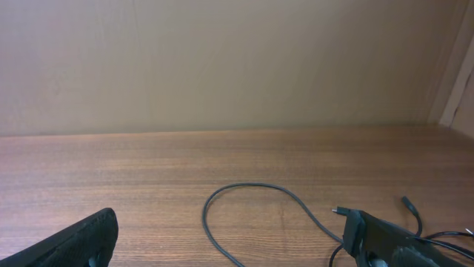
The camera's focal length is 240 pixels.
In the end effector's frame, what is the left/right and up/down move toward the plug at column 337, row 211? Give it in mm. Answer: right: 151 mm, down: 182 mm
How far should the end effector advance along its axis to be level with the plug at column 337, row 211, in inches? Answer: 8.0 in
